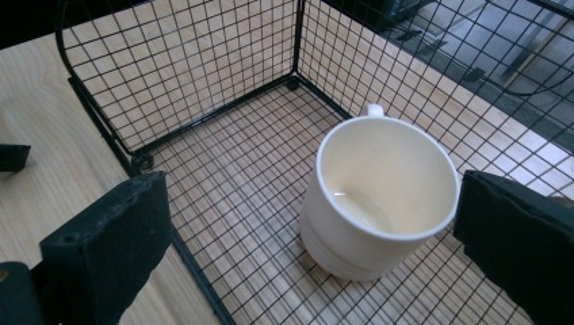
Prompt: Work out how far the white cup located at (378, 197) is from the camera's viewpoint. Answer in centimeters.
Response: 23.9 centimeters

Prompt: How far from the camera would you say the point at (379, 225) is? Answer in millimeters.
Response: 239 millimeters

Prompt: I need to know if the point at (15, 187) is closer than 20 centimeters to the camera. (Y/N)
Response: N

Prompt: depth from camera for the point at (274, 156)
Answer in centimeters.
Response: 28.0 centimeters

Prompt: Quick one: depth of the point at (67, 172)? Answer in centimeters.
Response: 26.1 centimeters

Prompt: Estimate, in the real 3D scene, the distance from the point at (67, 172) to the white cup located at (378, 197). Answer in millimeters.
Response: 273 millimeters

